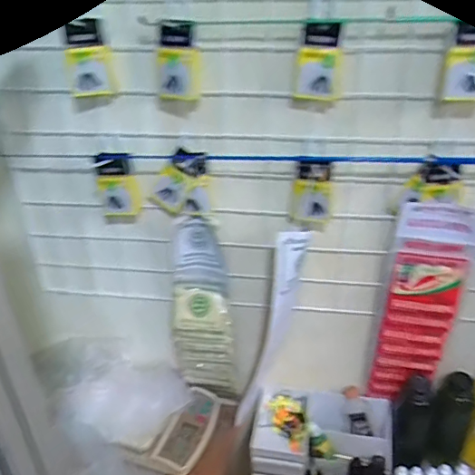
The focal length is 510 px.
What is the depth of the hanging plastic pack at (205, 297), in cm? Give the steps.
Edges: (192, 216), (207, 389)
Actual size: about 28.5 cm
Size in pixels = sqrt((207 - 192)^2 + (389 - 216)^2) = 174 px
Depth = focal length * actual size / size in pixels = 510 * 28.5 / 174 = 83.5 cm
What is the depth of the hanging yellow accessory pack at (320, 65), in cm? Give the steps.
Edges: (322, 20), (316, 101)
Actual size: about 10.2 cm
Size in pixels = sqrt((322 - 316)^2 + (101 - 20)^2) = 81 px
Depth = focal length * actual size / size in pixels = 510 * 10.2 / 81 = 64.2 cm
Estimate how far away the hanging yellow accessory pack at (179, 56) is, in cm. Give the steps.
Edges: (179, 19), (179, 100)
Actual size: about 10.2 cm
Size in pixels = 100 - 19 = 81 px
Depth = focal length * actual size / size in pixels = 510 * 10.2 / 81 = 64.2 cm
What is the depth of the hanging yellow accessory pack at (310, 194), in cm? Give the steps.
Edges: (315, 161), (308, 227)
Actual size: about 9.3 cm
Size in pixels = sqrt((315 - 308)^2 + (227 - 161)^2) = 66 px
Depth = focal length * actual size / size in pixels = 510 * 9.3 / 66 = 71.9 cm
